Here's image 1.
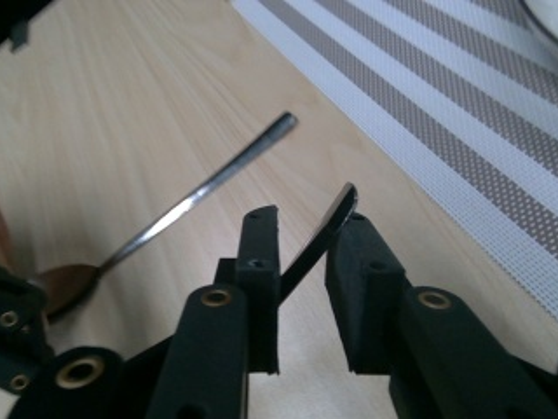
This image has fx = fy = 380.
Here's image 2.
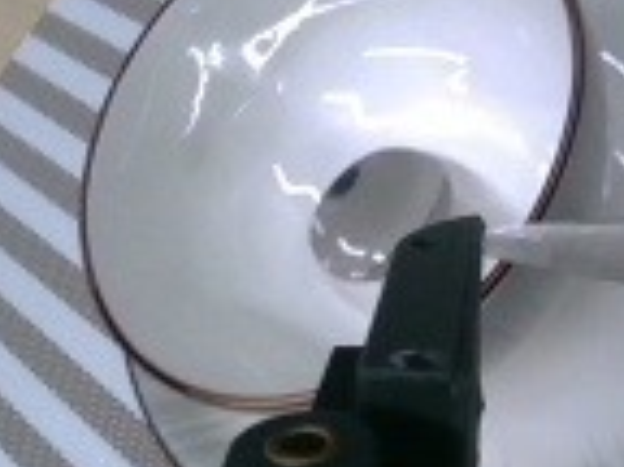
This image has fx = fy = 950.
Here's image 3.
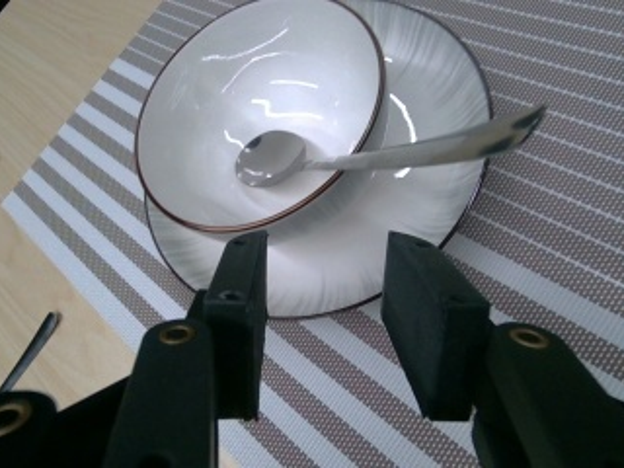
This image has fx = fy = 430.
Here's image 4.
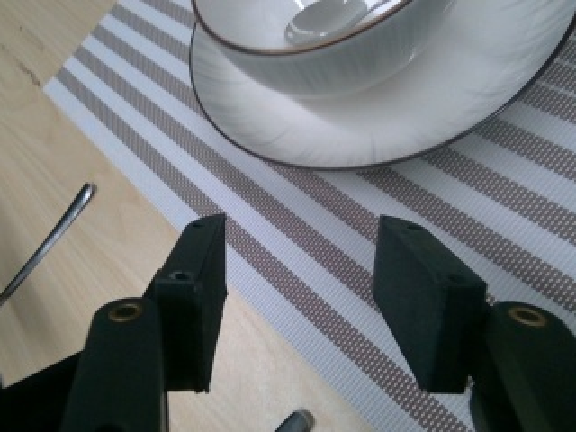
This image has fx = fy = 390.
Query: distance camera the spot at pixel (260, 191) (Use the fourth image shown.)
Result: 20.9 cm
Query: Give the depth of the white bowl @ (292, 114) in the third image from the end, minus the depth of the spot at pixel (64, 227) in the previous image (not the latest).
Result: -6.1 cm
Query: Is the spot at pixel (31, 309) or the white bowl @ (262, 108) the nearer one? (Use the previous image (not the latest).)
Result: The white bowl @ (262, 108)
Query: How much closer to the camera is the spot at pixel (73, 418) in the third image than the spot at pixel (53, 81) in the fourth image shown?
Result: 24.6 cm
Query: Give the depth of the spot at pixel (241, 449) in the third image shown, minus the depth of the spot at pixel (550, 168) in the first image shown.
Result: 5.8 cm
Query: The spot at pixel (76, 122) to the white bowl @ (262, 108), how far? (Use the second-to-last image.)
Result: 19.6 cm
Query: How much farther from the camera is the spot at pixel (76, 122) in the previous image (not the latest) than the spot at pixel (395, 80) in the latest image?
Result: 12.6 cm
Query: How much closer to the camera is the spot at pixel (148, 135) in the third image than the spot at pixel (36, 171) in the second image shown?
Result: 15.6 cm
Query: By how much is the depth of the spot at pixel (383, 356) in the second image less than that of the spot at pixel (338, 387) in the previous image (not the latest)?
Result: 12.2 cm
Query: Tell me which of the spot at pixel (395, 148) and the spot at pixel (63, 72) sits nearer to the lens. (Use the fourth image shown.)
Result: The spot at pixel (395, 148)
